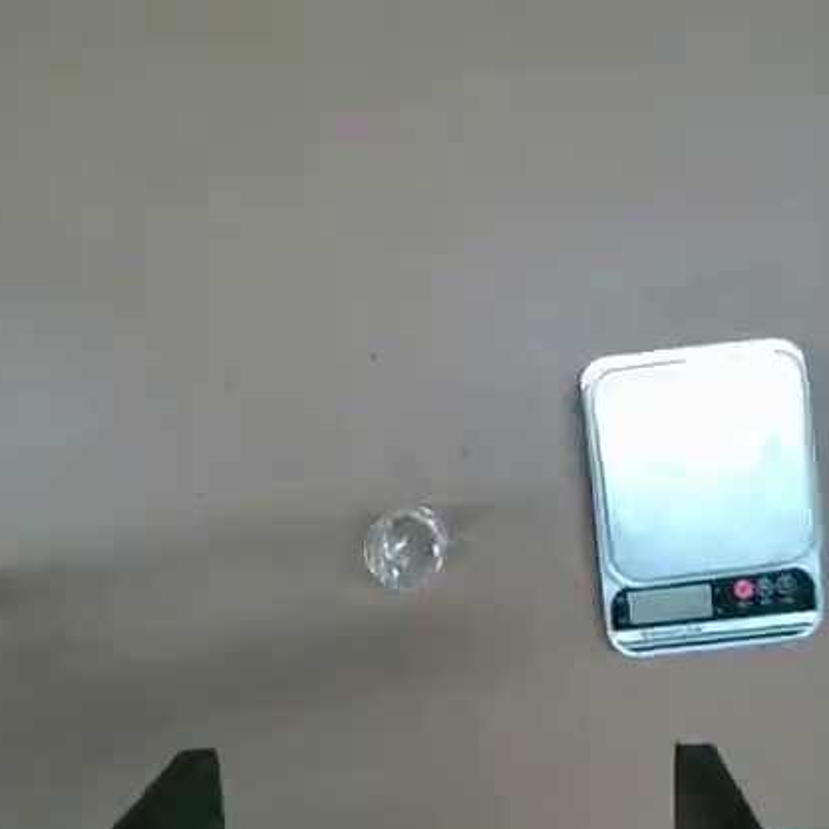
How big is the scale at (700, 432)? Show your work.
True size ~ 20.2 cm
Opposite edges: (691, 348), (719, 647)
Apparent size = sqrt((719 - 691)**2 + (647 - 348)**2) = 300 px
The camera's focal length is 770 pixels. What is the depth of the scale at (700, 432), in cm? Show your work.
Distance from the camera = focal length * true size / apparent size = 770 * 20.2 / 300 = 51.8 cm
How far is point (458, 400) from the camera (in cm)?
52.9
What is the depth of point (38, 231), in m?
0.521
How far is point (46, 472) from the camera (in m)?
0.536
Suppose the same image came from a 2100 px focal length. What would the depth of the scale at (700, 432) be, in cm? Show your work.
Distance from the camera = focal length * true size / apparent size = 2100 * 20.2 / 300 = 141.4 cm
